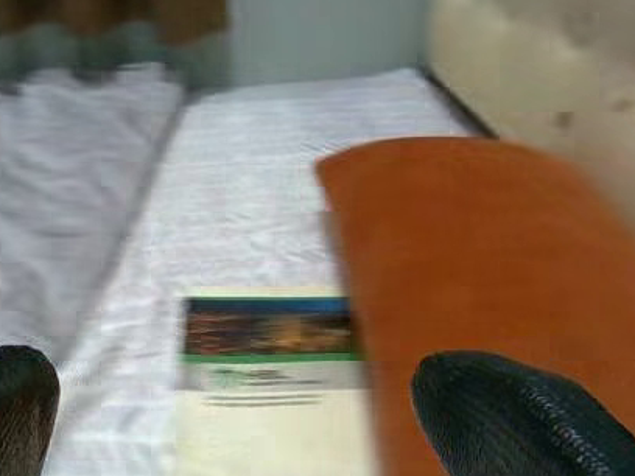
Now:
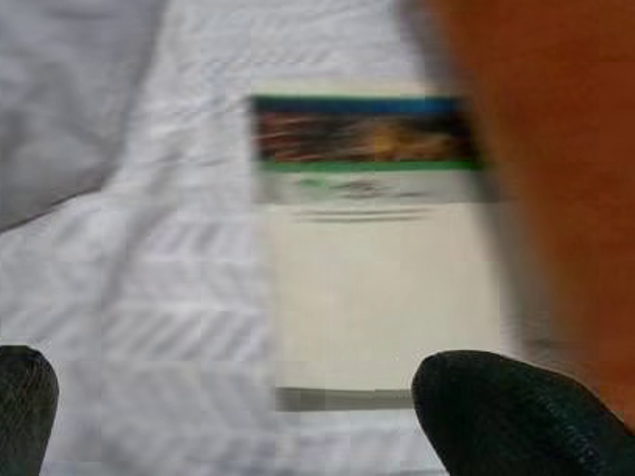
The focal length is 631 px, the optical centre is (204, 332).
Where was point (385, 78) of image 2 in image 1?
[302, 282]
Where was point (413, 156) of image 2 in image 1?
[315, 348]
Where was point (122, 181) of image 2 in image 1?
[69, 370]
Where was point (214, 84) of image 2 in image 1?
[159, 288]
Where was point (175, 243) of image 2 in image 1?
[102, 424]
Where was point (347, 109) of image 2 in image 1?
[265, 309]
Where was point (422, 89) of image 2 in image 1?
[331, 290]
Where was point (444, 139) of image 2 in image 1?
[344, 333]
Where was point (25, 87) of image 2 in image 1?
[3, 294]
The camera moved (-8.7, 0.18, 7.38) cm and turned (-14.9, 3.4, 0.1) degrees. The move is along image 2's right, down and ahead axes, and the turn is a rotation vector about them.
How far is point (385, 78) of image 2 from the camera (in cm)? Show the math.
Match in image 1: (302, 282)
Lens distortion: small
Corrected for the turn = (302, 282) rotated by (14.9, -3.4, -0.1) degrees = (268, 110)
Disparity in x = 268 - 385 = -117 px
Pixels from centre = 268 - 204 = 64 px
Depth = (focal length * move right - pixels from centre * move ahead) / disparity = (631 * (-8.7) - 64 * 7.38) / (-117) = (-5489.7 - 472.32) / (-117) = -5962.02 / (-117) = 51.0 cm
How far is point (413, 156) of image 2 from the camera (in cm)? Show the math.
Match in image 1: (315, 348)
Lens distortion: small
Corrected for the turn = (315, 348) rotated by (14.9, -3.4, -0.1) degrees = (279, 182)
Disparity in x = 279 - 413 = -134 px
Pixels from centre = 279 - 204 = 75 px
Depth = (focal length * move right - pixels from centre * move ahead) / disparity = (631 * (-8.7) - 75 * 7.38) / (-134) = (-5489.7 - 553.5) / (-134) = -6043.2 / (-134) = 45.1 cm
